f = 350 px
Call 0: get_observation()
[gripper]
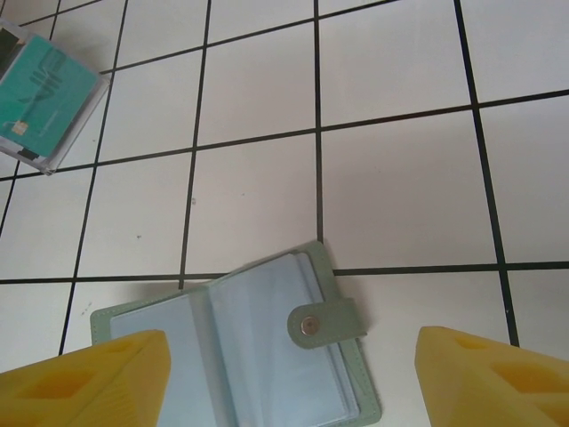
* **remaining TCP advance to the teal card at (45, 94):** 249 mm
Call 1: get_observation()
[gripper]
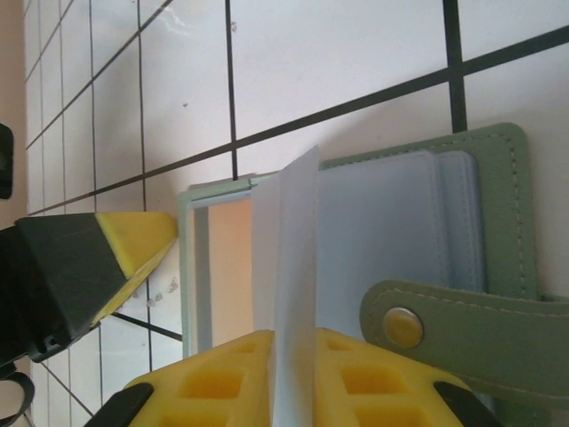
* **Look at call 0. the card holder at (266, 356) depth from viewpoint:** 210 mm
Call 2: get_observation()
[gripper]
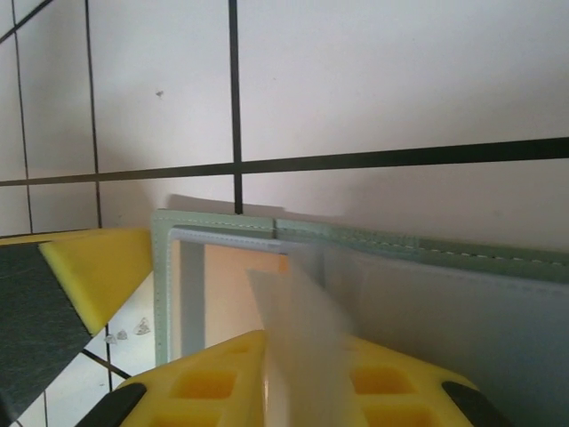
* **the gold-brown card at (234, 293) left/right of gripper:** left
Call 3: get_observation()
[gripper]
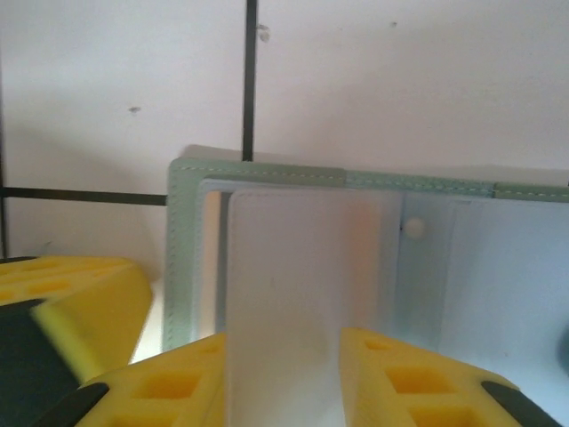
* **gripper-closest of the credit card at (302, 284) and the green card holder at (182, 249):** the credit card
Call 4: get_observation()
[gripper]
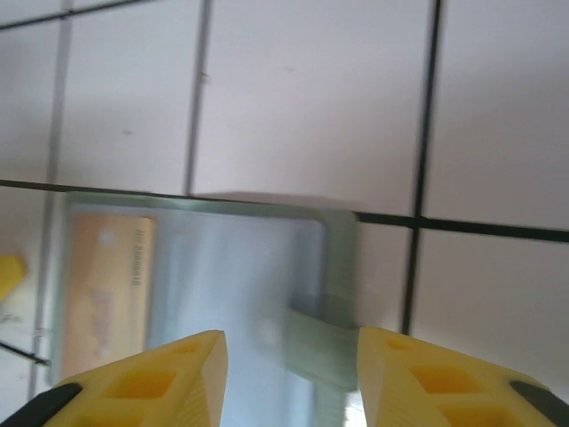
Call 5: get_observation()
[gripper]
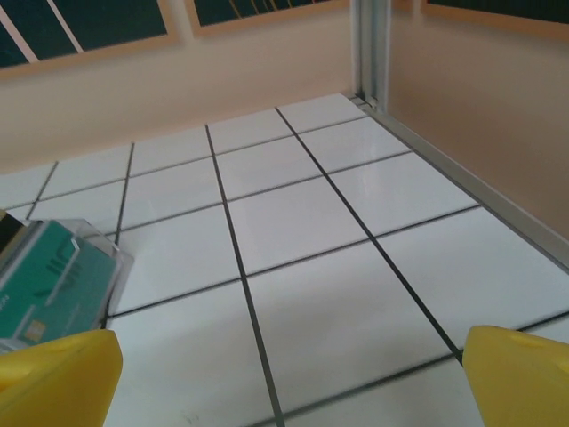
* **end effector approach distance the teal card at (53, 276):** 111 mm
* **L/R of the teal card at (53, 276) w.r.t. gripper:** left
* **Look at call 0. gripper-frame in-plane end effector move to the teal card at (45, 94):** left 211 mm, then up 33 mm
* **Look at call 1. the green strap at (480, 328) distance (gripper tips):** 45 mm
